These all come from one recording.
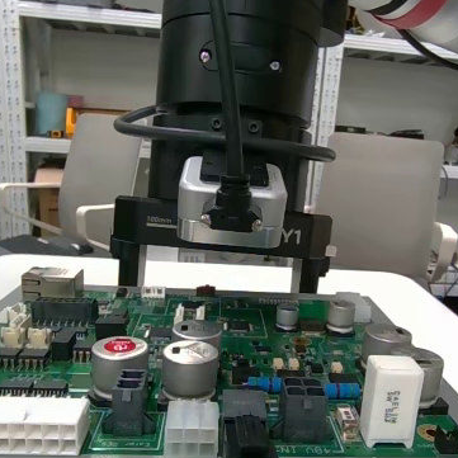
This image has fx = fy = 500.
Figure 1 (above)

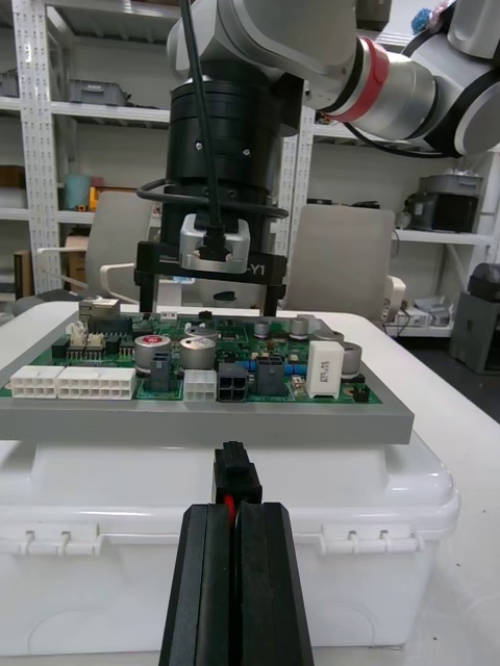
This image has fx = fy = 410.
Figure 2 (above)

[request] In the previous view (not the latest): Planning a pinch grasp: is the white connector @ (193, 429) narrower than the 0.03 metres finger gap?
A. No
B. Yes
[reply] B. Yes
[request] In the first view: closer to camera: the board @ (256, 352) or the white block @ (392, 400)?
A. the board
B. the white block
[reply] B. the white block
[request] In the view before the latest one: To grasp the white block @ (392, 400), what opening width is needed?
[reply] 0.017 metres
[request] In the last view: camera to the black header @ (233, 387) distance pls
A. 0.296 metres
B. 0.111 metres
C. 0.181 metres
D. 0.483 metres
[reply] C. 0.181 metres
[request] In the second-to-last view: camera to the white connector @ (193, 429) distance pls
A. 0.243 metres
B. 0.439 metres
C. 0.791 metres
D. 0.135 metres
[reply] D. 0.135 metres
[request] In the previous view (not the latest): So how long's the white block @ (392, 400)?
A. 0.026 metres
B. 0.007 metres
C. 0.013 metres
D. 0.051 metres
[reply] A. 0.026 metres
